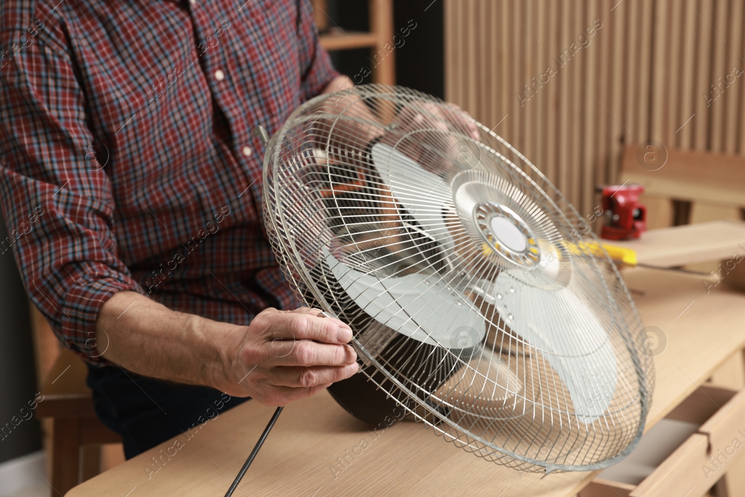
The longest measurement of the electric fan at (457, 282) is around 0.441 m.
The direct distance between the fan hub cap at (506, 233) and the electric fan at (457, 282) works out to 0.109 m.
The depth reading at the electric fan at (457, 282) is 0.901 m.
